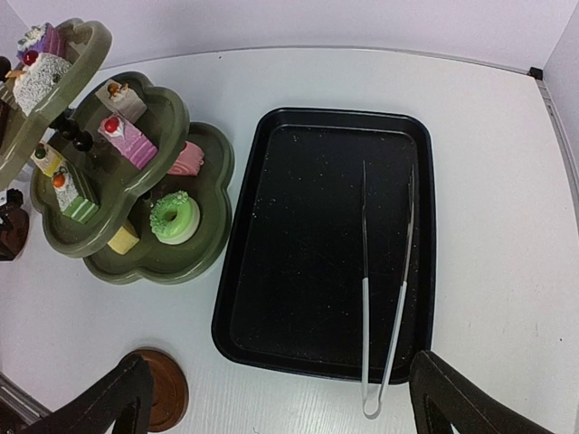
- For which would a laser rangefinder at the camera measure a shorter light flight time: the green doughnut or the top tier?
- the top tier
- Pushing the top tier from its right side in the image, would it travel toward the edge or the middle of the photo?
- the edge
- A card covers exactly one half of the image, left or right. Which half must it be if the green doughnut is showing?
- right
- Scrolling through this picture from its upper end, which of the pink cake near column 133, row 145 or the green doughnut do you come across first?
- the pink cake
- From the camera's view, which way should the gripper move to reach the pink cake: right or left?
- left
